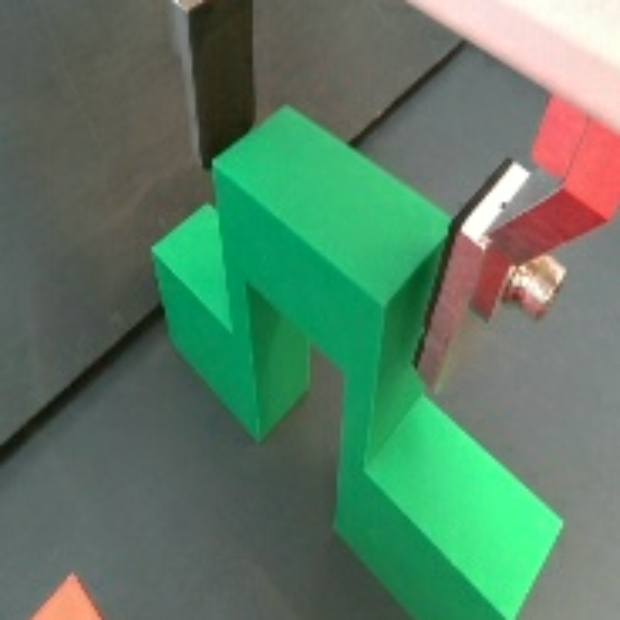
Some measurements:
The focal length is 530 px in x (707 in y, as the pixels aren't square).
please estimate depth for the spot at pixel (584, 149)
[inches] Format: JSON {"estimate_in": 3.5}
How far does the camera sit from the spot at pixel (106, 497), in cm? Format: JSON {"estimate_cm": 20.4}
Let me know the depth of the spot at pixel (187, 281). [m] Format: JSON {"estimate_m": 0.203}
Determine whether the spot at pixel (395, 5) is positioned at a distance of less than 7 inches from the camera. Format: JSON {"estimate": false}
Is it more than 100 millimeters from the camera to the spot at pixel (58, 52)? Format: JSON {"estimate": true}
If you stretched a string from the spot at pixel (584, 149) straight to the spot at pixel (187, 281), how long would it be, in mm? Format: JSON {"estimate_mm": 147}
